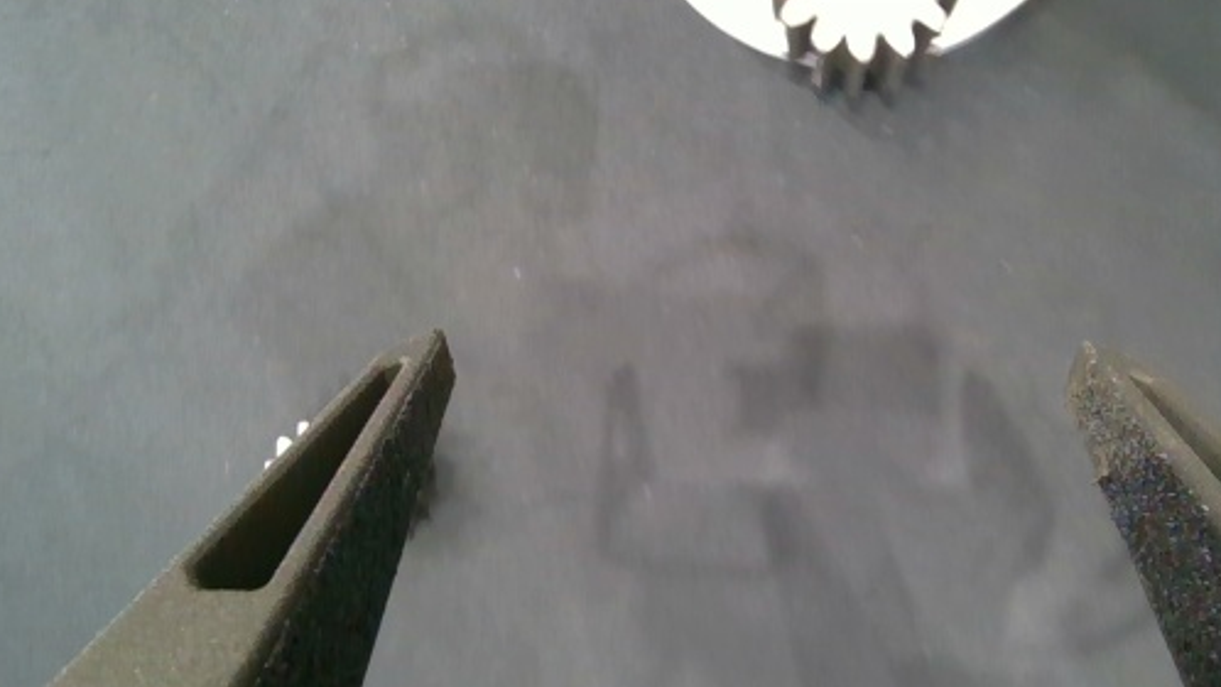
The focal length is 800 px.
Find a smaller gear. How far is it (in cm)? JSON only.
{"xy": [866, 3], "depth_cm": 22.3}
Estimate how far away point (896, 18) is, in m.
0.222
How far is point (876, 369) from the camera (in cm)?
23.7
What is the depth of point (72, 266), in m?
0.261
